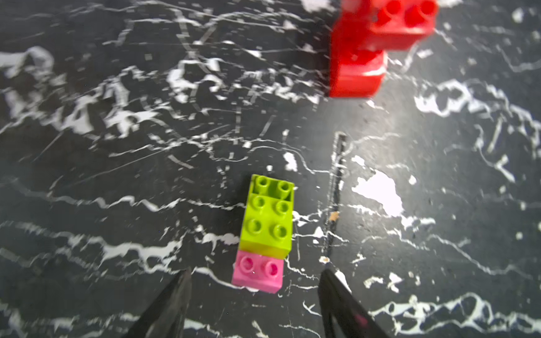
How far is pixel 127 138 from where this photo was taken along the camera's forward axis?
155 millimetres

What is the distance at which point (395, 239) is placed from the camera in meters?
0.174

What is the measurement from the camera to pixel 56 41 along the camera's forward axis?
0.483 ft

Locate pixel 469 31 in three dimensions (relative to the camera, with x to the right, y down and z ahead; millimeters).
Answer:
(150, -98, 167)

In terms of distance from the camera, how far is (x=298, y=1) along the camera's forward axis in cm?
15.7

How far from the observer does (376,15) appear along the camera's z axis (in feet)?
0.348

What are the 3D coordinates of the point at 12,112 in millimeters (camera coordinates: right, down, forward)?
(-204, -42, 148)

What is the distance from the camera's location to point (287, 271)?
170 millimetres

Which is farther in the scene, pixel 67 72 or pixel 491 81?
pixel 491 81

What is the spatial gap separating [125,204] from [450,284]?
0.266 m

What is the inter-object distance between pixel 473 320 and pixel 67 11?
1.293ft

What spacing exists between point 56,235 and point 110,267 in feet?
0.164

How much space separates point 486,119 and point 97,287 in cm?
33.2

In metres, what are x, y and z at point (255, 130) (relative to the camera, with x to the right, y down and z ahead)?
(-0.013, -0.028, 0.161)

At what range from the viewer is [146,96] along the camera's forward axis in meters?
0.154

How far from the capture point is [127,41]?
5.93 inches

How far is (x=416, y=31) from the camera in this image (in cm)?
10.7

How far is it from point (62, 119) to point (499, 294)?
37.1 centimetres

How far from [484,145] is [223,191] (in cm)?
20.6
